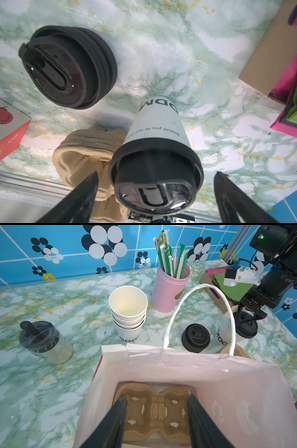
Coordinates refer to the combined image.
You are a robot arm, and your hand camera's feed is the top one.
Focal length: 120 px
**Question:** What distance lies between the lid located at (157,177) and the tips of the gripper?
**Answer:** 0.6 in

